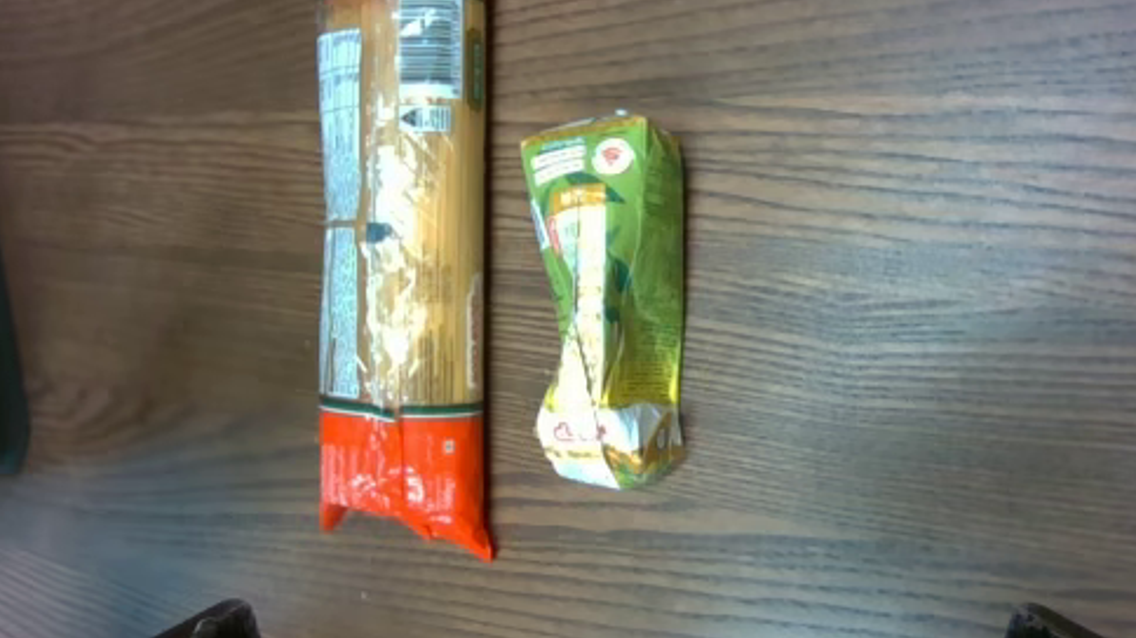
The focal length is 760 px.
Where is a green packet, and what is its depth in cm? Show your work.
Position in the image: (604, 160)
Endpoints: (599, 119), (621, 487)
Size in pixels = √((621 − 599)² + (487 − 119)²) = 369 px
True size ≈ 13.8 cm
Distance from the camera = focal length × true size / size in pixels = 760 × 13.8 / 369 = 28.4 cm
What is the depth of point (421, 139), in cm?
31.8
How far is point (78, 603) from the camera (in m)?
0.491
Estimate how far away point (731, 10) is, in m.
0.297
